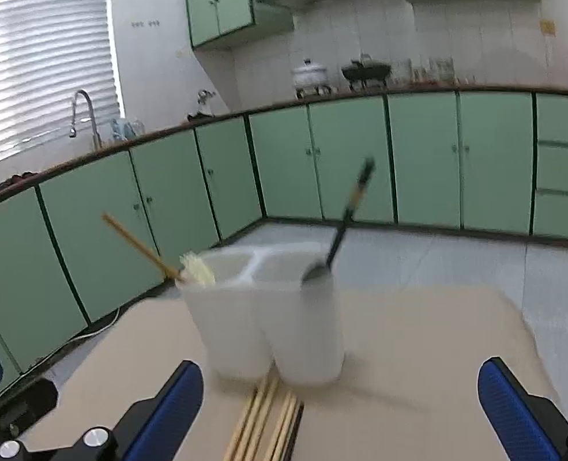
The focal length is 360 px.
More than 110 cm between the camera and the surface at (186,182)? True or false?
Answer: true
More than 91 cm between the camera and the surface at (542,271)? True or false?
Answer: true
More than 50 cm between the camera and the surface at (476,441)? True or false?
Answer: false
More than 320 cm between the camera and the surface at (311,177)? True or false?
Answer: false
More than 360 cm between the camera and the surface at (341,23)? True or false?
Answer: false
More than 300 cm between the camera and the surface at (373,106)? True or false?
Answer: false
